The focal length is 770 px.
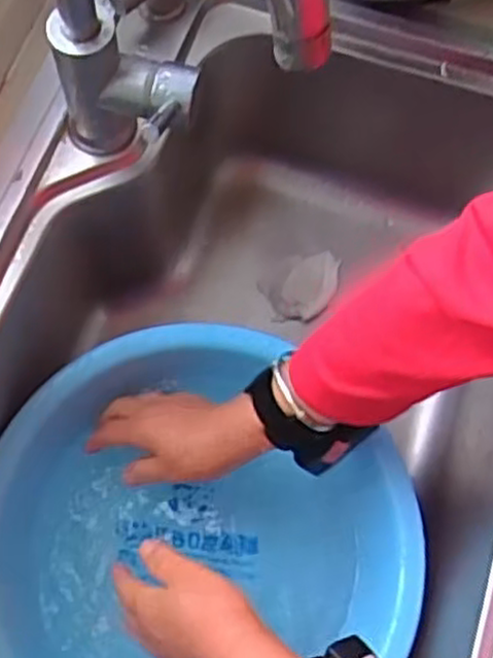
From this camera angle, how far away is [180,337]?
2.097 ft

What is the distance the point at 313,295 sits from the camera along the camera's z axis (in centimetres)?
74.8

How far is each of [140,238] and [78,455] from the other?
0.215 m

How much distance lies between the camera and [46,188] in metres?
0.570

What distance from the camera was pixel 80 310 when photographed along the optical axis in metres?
0.732

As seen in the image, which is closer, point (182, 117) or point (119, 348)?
point (182, 117)

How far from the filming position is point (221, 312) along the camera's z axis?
29.02 inches

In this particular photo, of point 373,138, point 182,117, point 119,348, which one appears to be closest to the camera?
point 182,117

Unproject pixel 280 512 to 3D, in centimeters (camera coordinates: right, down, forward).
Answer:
(2.8, 15.7, 66.9)

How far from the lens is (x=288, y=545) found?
66.3cm

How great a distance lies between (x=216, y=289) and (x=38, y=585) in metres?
0.309

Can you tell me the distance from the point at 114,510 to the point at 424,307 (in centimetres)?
34.4

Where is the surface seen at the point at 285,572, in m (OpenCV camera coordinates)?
(0.032, 0.204, 0.658)

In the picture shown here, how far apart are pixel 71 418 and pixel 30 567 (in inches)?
4.81

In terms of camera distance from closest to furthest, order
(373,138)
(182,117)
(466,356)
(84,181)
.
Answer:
(466,356), (182,117), (84,181), (373,138)

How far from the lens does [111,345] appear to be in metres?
0.629

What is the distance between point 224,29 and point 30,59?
0.160m

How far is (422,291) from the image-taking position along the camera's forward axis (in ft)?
1.443

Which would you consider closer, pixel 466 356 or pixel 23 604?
pixel 466 356

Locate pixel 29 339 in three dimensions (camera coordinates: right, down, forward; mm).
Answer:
(-200, 9, 696)

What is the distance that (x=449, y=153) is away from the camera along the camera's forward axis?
0.716 meters

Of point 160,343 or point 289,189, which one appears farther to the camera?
point 289,189

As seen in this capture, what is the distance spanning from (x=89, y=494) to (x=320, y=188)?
1.189ft
